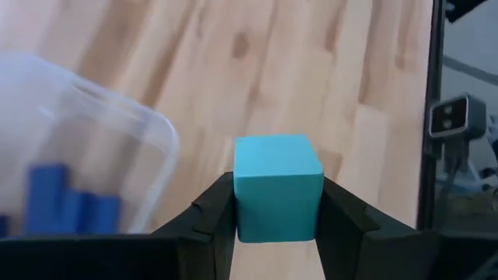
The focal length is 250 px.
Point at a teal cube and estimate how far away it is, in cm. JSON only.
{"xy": [277, 166], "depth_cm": 8.5}
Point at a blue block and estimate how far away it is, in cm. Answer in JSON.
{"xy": [49, 176], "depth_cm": 21.0}
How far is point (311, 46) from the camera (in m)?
0.318
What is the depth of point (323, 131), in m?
0.295
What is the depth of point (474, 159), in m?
0.286
